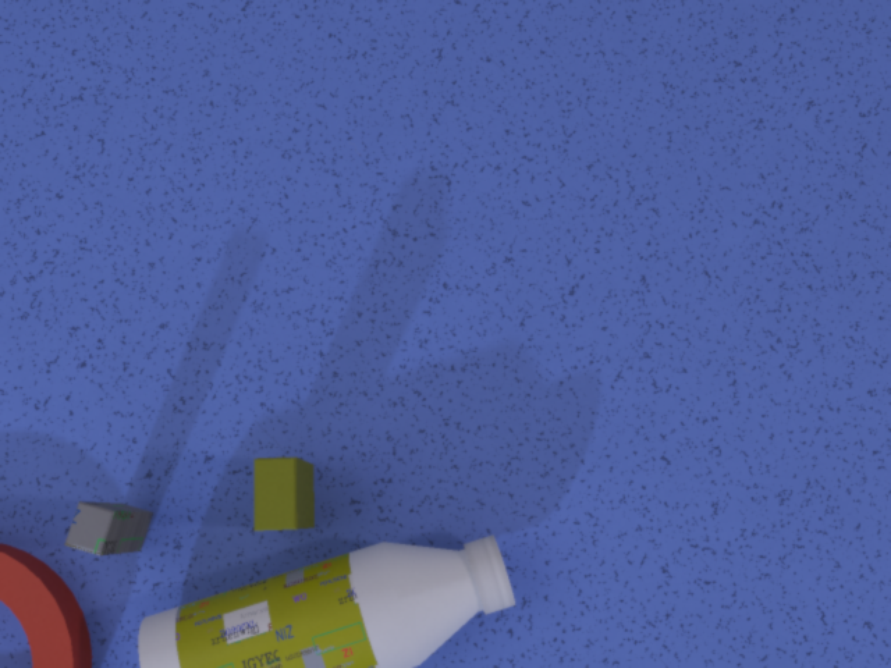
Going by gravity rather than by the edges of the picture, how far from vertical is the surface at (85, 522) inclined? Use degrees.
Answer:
about 90°
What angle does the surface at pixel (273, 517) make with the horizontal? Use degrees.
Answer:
about 0°
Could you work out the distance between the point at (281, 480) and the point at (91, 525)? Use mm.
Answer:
about 76mm
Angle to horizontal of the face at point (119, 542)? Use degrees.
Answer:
about 90°
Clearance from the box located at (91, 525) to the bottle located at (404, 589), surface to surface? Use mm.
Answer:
about 28mm
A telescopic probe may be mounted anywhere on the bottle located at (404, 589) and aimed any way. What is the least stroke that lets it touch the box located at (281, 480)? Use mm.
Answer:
about 15mm
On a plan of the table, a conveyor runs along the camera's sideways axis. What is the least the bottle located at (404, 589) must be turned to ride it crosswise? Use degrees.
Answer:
about 71°
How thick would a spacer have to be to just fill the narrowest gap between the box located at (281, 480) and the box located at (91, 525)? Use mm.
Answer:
about 55mm
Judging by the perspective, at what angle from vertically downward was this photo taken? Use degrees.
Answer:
about 10°
